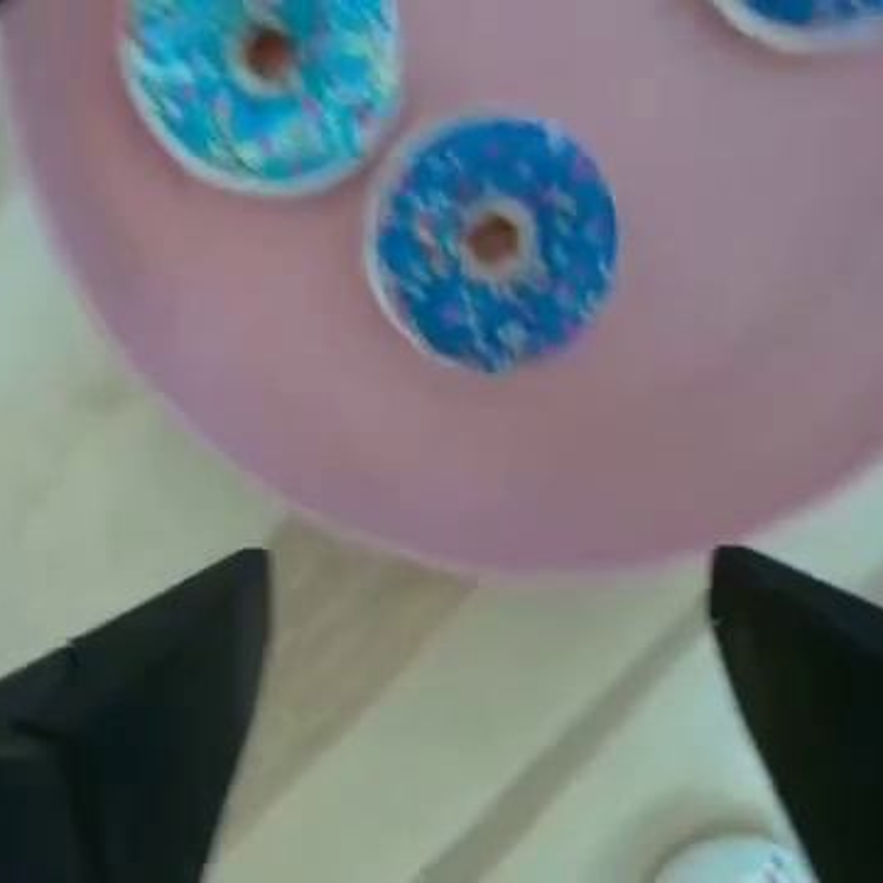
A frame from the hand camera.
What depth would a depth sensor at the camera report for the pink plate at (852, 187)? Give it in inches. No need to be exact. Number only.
6
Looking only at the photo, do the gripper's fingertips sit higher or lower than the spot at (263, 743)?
higher
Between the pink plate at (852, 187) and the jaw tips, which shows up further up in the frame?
the pink plate at (852, 187)
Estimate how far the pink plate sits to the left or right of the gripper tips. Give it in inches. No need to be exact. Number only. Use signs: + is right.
+3
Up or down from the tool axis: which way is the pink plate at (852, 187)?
up
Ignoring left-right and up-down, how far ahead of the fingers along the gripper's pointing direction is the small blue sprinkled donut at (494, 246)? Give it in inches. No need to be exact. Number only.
2
